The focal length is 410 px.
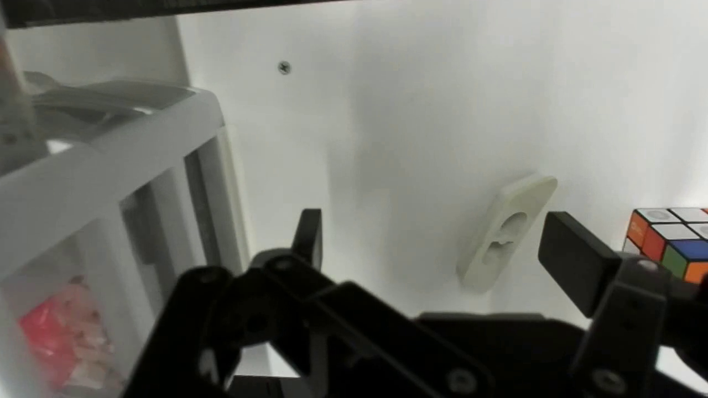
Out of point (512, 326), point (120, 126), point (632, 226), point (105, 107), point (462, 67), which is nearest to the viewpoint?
point (512, 326)

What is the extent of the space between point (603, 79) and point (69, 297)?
281 mm

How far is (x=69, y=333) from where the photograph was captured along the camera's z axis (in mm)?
161

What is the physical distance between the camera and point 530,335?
0.090 metres

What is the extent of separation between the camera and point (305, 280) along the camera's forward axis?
107 millimetres

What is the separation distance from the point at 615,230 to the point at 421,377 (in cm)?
24.9

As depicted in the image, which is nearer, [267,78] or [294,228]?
[267,78]

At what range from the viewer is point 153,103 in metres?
0.220

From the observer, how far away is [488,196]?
264 millimetres

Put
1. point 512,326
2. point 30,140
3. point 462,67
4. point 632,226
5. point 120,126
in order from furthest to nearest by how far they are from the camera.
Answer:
point 632,226 → point 462,67 → point 120,126 → point 30,140 → point 512,326

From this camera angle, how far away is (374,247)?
0.955 ft

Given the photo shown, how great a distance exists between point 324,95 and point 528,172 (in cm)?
13.5

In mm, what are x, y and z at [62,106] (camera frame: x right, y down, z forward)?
(-150, -48, 207)

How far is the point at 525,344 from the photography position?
8.7cm

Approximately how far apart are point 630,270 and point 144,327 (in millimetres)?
198

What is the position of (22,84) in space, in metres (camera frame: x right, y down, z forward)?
(-0.118, -0.041, 0.143)

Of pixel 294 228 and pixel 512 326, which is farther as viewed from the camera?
pixel 294 228

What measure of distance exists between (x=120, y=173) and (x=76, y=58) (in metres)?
0.138

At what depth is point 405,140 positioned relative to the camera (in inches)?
10.03

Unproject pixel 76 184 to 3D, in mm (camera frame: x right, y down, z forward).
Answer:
(-104, -6, 151)

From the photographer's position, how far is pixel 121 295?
179 mm

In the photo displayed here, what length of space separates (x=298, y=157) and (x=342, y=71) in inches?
2.47

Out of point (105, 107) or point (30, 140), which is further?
point (105, 107)
